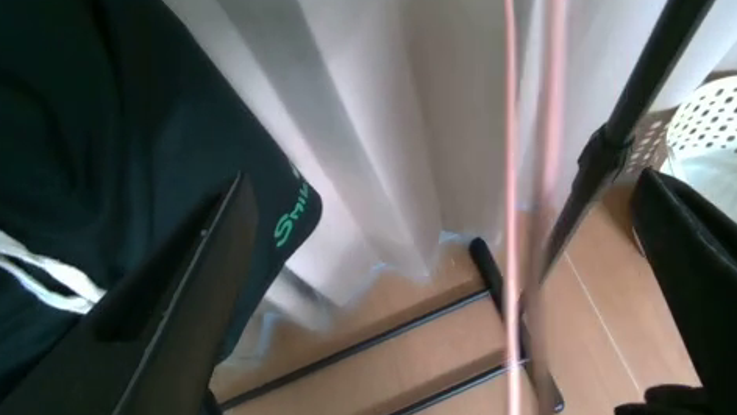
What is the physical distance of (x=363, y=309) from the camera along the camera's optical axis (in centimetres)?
118.9

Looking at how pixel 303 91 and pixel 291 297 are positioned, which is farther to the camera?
pixel 291 297

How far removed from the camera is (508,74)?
1.824ft

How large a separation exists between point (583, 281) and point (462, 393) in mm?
366

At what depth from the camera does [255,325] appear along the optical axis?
116.0 centimetres

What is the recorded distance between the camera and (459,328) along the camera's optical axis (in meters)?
1.131

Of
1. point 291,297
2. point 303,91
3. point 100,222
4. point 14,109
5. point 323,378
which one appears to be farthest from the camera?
point 323,378

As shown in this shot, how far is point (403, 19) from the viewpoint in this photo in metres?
0.497

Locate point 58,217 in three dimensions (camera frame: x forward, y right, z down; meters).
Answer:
(0.262, -0.151, 0.005)

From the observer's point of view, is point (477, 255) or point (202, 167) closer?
point (202, 167)

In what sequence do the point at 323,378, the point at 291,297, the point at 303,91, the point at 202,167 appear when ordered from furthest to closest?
the point at 323,378
the point at 291,297
the point at 303,91
the point at 202,167

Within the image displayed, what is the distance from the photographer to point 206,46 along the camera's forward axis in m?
0.424

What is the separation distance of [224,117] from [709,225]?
34.9 cm

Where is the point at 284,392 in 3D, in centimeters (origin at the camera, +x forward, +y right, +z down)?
(114.7, -18.2, 40.7)

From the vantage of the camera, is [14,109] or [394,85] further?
[394,85]

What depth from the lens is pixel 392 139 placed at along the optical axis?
0.624 meters

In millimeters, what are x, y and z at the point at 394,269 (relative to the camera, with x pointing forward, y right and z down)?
(1178, 61, 140)

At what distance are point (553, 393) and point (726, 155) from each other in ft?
2.184

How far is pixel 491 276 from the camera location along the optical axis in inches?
44.71

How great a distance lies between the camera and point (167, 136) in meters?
0.360

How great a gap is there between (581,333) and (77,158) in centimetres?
105.5

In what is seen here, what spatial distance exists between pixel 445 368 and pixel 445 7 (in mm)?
824

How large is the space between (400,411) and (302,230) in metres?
0.676
